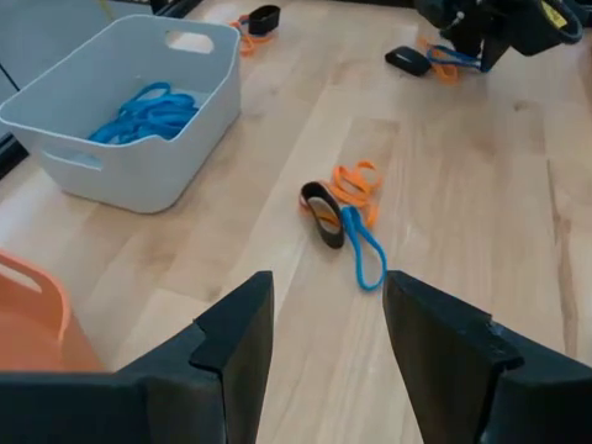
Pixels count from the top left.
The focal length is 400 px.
nearer of the point at (360, 368) and the point at (139, 83)	point at (360, 368)
nearer of the point at (122, 32) and the point at (160, 141)	point at (160, 141)
nearer of the point at (168, 252) and the point at (371, 36)	point at (168, 252)
camera-to-point at (378, 295) distance (m)	0.288
est. distance the point at (360, 368) to the point at (371, 36) (m)	0.449
